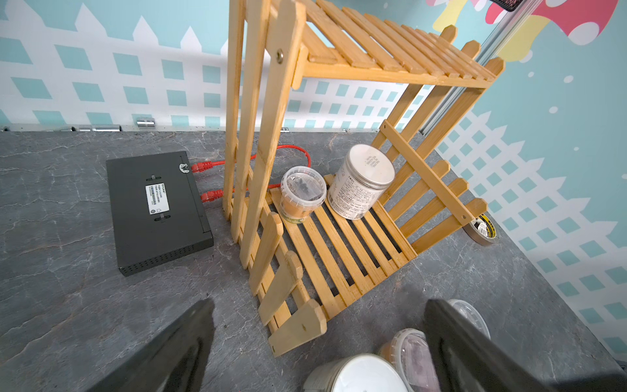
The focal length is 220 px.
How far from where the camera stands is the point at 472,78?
23.9cm

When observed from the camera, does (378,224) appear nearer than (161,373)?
No

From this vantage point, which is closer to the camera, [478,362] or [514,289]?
[478,362]

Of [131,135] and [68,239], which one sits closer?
[68,239]

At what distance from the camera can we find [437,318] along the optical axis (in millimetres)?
81

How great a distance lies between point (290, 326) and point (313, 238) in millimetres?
168

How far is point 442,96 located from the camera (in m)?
0.322

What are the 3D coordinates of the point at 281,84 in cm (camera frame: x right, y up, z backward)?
(-2.0, 5.6, -12.4)

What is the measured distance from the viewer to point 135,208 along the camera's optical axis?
11.04 inches

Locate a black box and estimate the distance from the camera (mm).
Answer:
(155,206), 291 mm

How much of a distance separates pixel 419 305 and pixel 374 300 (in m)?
0.087

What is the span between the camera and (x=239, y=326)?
0.267 meters

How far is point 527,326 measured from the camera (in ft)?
1.390

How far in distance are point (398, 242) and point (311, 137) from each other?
301 mm

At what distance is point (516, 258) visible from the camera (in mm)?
537

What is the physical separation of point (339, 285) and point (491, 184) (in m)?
0.633

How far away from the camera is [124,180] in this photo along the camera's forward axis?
0.972 feet

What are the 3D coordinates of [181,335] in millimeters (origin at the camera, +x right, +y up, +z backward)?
(-49, -49, -79)
